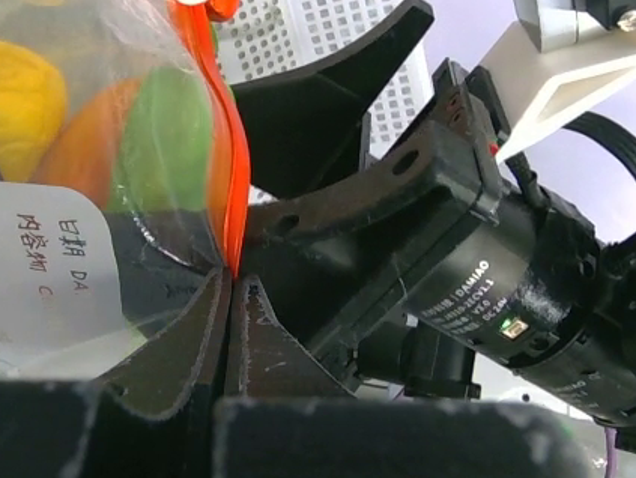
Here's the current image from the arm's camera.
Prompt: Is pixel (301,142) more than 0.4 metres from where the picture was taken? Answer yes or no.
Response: No

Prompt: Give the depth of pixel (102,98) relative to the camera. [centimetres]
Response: 15.3

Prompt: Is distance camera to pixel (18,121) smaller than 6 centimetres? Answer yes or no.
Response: No

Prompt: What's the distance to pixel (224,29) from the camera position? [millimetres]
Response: 459

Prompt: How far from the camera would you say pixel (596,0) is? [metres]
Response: 0.151

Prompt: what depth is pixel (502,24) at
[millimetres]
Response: 696

